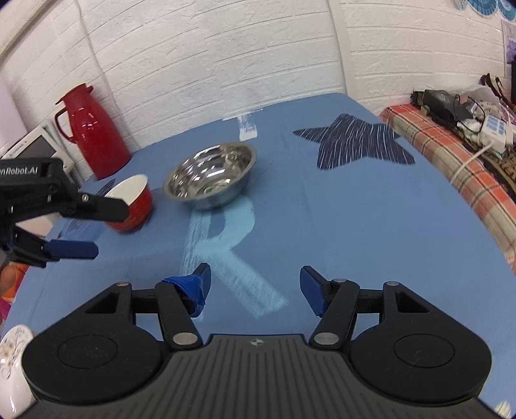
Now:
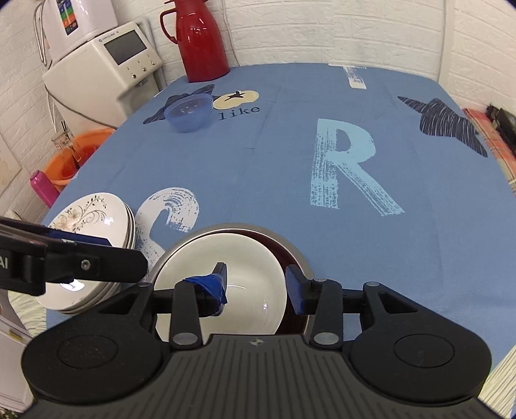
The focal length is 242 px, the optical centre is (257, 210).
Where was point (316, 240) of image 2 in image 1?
hidden
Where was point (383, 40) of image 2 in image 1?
[272, 71]
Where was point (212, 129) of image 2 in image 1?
[103, 239]
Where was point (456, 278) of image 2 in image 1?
hidden
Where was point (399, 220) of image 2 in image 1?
[280, 317]
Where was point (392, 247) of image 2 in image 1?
hidden
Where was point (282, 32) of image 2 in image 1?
[169, 100]
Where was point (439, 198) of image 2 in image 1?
[342, 262]
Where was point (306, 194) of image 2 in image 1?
hidden
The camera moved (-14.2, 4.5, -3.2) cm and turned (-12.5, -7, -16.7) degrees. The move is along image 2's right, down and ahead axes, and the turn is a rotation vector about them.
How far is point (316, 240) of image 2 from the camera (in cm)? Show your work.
In image 1: hidden, so can't triangulate
Depth by eye ≈ 25.0 cm
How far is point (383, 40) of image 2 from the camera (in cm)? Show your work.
In image 1: (272, 71)
Lens distortion: too large to triangulate
Depth by eye ≈ 51.1 cm
